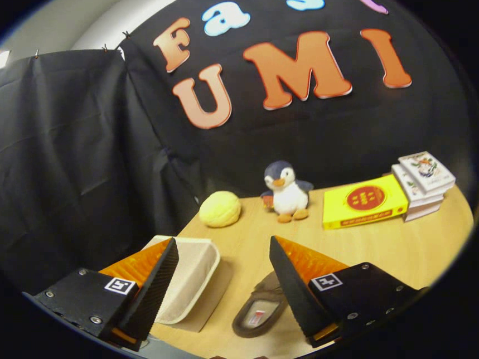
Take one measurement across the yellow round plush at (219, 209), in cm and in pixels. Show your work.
Actual size ≈ 15.0 cm
Edges: (199, 209), (240, 209)
Size in the image = 240 − 199 = 41 px
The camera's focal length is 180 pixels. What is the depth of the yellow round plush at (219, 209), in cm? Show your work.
Distance = focal length × actual size ÷ size in the image = 180 × 15.0 ÷ 41 = 65.9 cm
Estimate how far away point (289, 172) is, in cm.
55.5
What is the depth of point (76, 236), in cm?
60.4
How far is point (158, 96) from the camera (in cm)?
97.3
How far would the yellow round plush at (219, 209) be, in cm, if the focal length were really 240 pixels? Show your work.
Distance = focal length × actual size ÷ size in the image = 240 × 15.0 ÷ 41 = 87.8 cm
